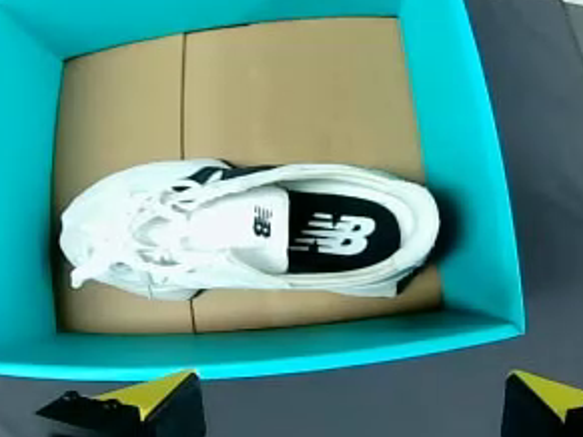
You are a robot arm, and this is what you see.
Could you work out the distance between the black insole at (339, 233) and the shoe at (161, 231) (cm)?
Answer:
12.5 cm.
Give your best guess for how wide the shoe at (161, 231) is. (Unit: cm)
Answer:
7.5 cm.
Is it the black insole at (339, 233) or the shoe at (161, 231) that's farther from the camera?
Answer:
The black insole.
